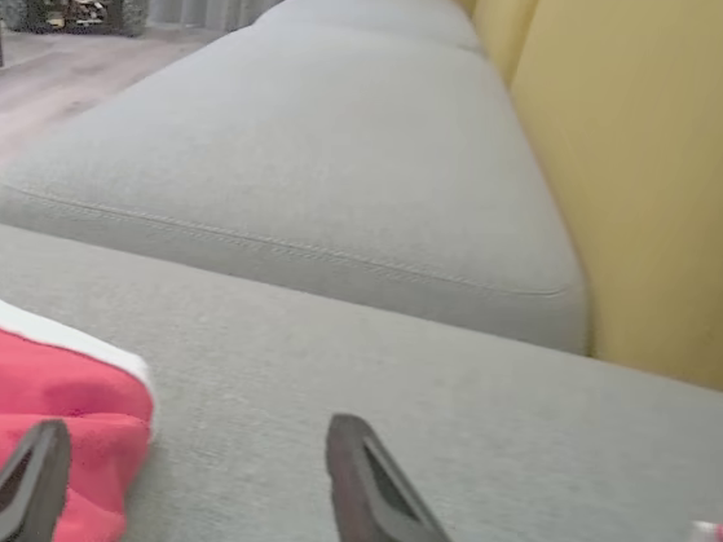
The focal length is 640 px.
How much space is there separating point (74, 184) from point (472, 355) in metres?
0.38

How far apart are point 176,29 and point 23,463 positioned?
374.2cm

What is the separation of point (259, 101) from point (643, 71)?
0.38 metres

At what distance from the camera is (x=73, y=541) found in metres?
0.14

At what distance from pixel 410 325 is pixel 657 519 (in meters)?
0.16

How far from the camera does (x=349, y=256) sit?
21.21 inches

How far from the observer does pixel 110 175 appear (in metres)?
0.56

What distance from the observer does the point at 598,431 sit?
1.014 ft

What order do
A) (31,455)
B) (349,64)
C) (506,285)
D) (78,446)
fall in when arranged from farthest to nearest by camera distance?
(349,64) > (506,285) > (78,446) > (31,455)

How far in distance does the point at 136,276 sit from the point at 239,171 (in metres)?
0.25

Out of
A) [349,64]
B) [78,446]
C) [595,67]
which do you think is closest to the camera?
[78,446]

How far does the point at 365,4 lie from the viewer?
1978 mm

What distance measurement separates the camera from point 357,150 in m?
0.67

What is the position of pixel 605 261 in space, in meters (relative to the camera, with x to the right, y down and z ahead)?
(0.203, -0.003, 0.629)

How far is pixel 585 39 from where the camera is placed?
38.29 inches

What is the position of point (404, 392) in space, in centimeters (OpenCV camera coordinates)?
(1.9, 5.5, 29.7)

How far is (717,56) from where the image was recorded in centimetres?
57.1

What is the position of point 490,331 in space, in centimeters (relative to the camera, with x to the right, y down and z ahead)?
(9.8, 4.9, 54.2)

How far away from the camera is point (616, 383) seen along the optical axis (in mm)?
365

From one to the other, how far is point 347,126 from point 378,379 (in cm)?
48.0

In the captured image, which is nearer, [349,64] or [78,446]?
[78,446]

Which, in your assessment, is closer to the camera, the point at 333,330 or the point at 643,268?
the point at 333,330

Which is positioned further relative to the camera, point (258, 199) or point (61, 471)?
point (258, 199)
